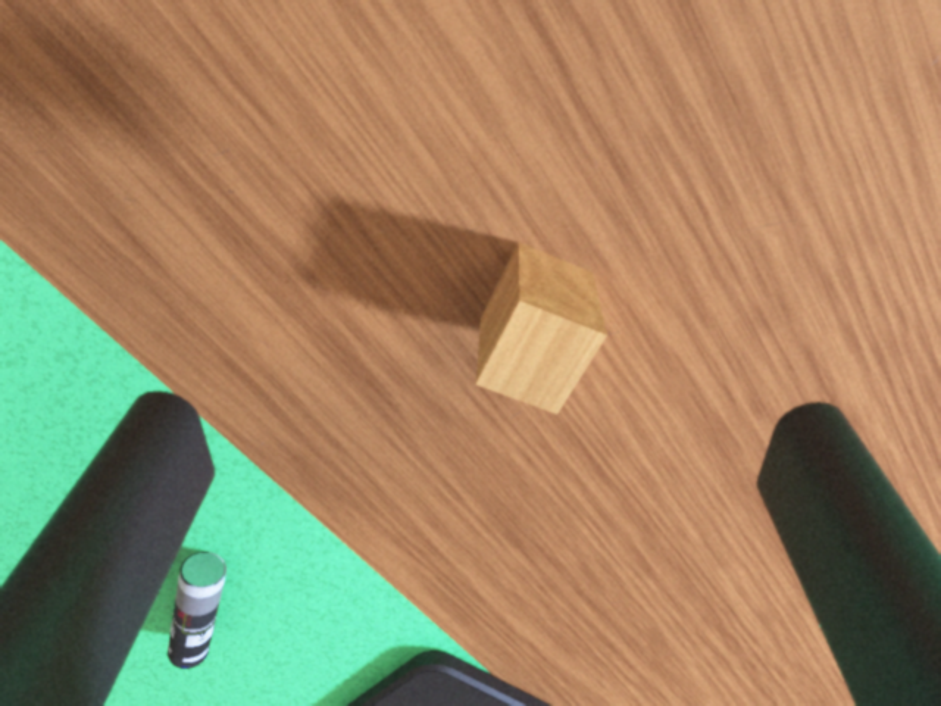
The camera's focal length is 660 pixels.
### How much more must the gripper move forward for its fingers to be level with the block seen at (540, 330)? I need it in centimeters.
About 4.5 cm along the axis.

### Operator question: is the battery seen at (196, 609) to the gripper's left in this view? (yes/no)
yes

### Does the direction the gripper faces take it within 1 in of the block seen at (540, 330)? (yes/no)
yes

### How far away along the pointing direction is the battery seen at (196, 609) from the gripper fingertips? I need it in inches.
The battery seen at (196, 609): 2.4 in.

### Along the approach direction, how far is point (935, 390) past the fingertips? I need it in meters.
Estimated 0.071 m.

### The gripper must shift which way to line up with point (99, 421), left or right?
I'd say left.

